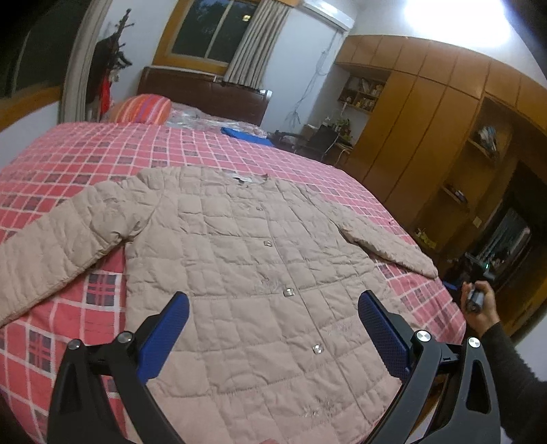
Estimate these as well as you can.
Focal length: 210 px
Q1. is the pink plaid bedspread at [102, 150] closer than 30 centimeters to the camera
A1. Nope.

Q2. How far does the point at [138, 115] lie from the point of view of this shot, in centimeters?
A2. Around 104.5 centimeters.

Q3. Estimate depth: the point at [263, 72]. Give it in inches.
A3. Maybe 84.5 inches.

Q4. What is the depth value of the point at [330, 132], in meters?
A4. Depth: 2.299 meters.

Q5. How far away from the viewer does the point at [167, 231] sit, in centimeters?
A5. Around 28.4 centimeters.

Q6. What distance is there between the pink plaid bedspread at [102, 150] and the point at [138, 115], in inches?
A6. Roughly 38.3 inches.

